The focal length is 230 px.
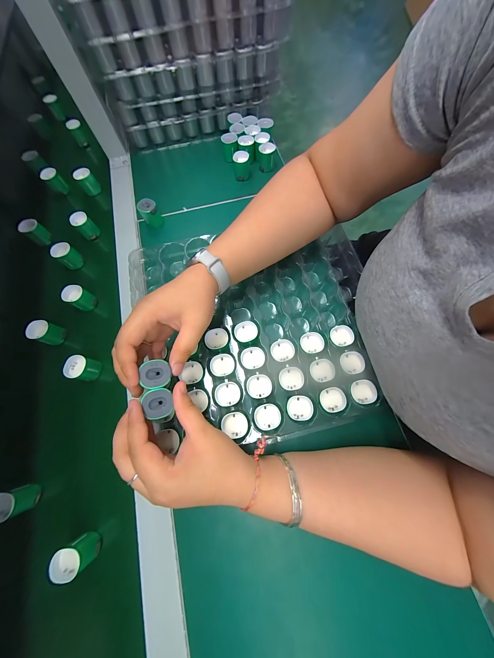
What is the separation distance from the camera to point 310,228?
30.7 cm

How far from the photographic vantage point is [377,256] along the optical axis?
248 mm

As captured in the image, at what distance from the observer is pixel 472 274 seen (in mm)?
164

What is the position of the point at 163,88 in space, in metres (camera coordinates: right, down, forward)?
(-0.149, -0.428, 0.407)

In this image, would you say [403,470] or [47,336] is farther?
[47,336]

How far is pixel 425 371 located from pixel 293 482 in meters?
0.156

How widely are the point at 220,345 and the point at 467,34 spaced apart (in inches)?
12.07

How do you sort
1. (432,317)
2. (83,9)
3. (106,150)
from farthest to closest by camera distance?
(106,150)
(83,9)
(432,317)

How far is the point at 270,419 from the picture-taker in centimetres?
27.7

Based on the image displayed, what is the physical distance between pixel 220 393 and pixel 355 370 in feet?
0.565

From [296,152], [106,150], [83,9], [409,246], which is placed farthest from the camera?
[296,152]

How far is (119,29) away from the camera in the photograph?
342 mm

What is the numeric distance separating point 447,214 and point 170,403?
0.913 ft

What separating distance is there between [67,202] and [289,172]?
0.468m

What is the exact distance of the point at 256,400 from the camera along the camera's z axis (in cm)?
27.2

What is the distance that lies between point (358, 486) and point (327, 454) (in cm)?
4.1

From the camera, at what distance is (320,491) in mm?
222

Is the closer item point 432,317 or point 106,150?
point 432,317

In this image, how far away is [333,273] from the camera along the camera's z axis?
34.7 centimetres

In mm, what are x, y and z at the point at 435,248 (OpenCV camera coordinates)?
(152, -65, 184)

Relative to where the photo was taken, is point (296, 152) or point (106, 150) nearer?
point (106, 150)

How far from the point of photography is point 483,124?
14.4cm

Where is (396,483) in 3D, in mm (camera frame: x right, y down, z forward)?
(145, 149, 221)
